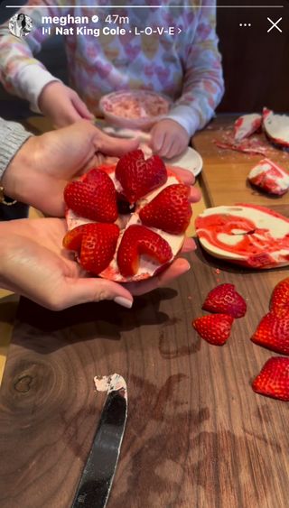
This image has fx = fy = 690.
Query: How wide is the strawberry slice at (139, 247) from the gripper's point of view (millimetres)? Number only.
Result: 36
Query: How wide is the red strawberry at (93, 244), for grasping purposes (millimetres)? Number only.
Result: 35
